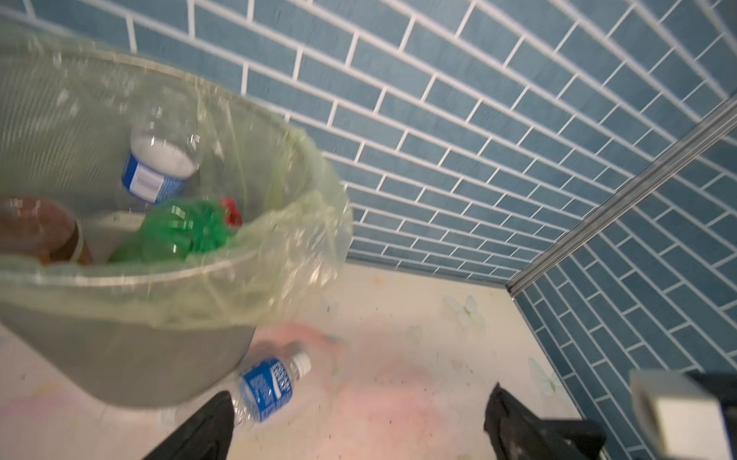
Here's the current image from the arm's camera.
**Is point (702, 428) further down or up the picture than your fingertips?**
down

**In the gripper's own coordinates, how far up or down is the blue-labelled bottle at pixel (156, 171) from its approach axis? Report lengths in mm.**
up 35 millimeters

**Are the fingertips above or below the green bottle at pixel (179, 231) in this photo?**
below

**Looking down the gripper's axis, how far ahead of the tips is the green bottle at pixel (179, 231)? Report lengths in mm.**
103 millimeters

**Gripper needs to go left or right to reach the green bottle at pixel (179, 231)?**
left

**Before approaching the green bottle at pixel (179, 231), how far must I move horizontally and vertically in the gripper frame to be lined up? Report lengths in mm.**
left 119 millimeters, up 21 millimeters

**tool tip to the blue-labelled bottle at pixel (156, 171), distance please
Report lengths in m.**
0.319 meters

